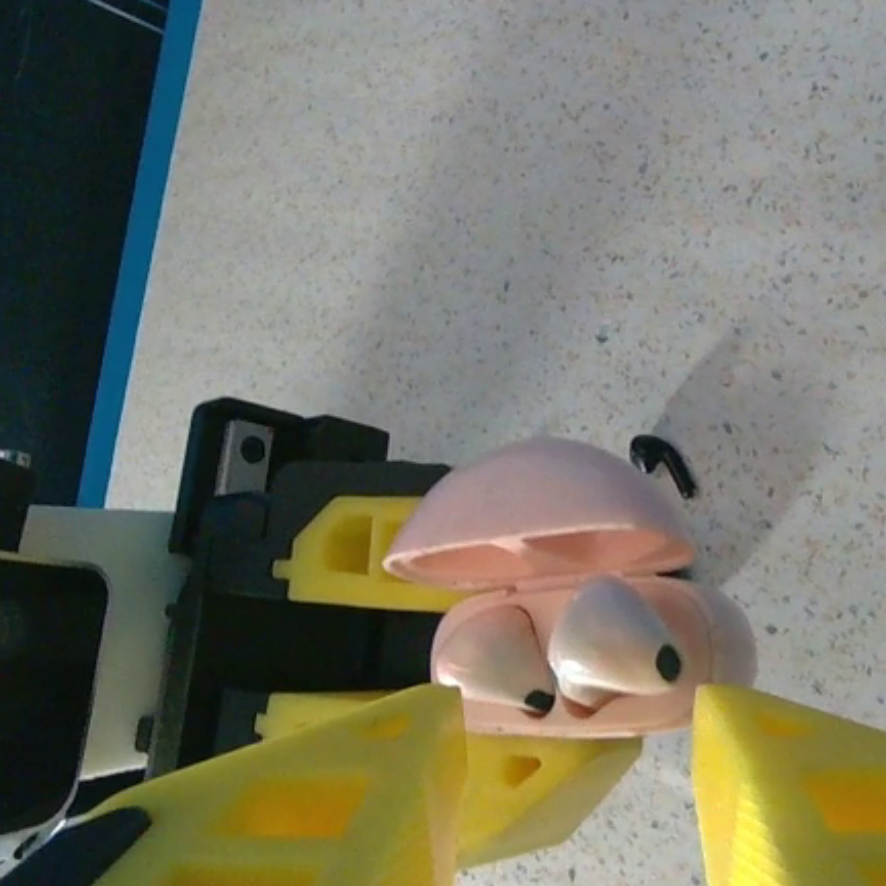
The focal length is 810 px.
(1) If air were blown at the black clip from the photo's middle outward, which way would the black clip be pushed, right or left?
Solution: right
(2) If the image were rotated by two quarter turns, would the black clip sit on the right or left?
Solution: left
